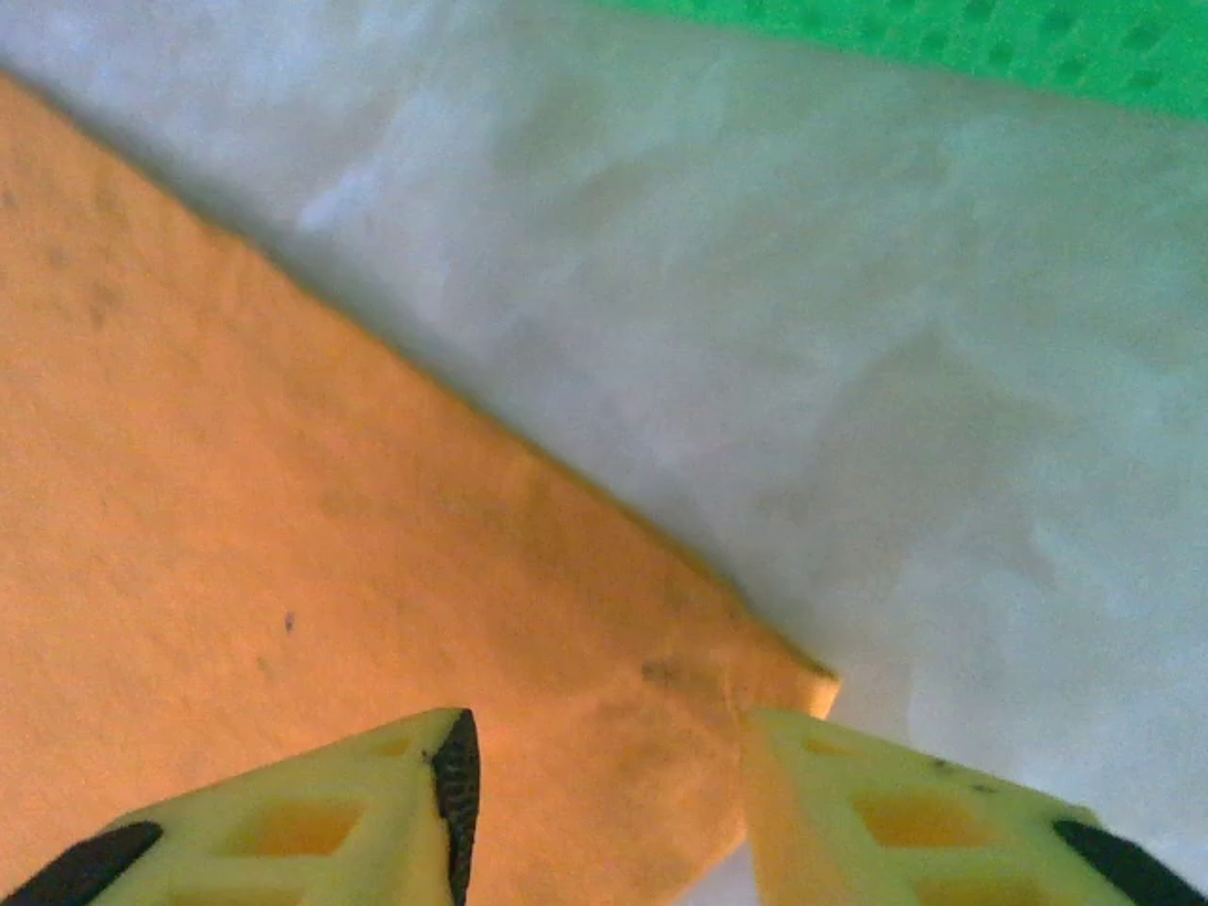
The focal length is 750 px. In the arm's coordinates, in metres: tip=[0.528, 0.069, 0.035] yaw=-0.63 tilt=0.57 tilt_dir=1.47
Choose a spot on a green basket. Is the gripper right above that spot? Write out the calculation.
Green basket: at (1146, 65)
Spot straight below the gripper: (645, 703)
Offset right in the picture ≈ 0.065 m
Offset up in the picture ≈ 0.084 m
Picture right, in the arm's axes = (cos(yaw), sin(yaw)) = (cos(-0.63), sin(-0.63)) = (0.808, -0.589)
Picture up, in the arm's axes = (-sin(yaw), cos(yaw)) = (0.589, 0.808)
Move = offset right · picture right + offset up · picture up = 0.065 · (0.808, -0.589) + 0.084 · (0.589, 0.808) = (0.102, 0.030) m
New position = tip + move = (0.528, 0.069) + (0.102, 0.030) = (0.630, 0.099) m
Distance to move = √(0.102² + 0.030²) = 0.106 m
Lined up (within 0.02 m)? 0.106 ≥ 0.02, so no
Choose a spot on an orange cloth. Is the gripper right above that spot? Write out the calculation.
Orange cloth: at (274, 548)
Spot straight below the gripper: (645, 703)
Offset right in the picture ≈ -0.070 m
Offset up in the picture ≈ 0.022 m
Picture right, in the arm's axes = (cos(yaw), sin(yaw)) = (cos(-0.63), sin(-0.63)) = (0.808, -0.589)
Picture up, in the arm's axes = (-sin(yaw), cos(yaw)) = (0.589, 0.808)
Move = offset right · picture right + offset up · picture up = -0.070 · (0.808, -0.589) + 0.022 · (0.589, 0.808) = (-0.044, 0.059) m
New position = tip + move = (0.528, 0.069) + (-0.044, 0.059) = (0.484, 0.128) m
Distance to move = √((-0.044)² + 0.059²) = 0.074 m
Lined up (within 0.02 m)? 0.074 ≥ 0.02, so no
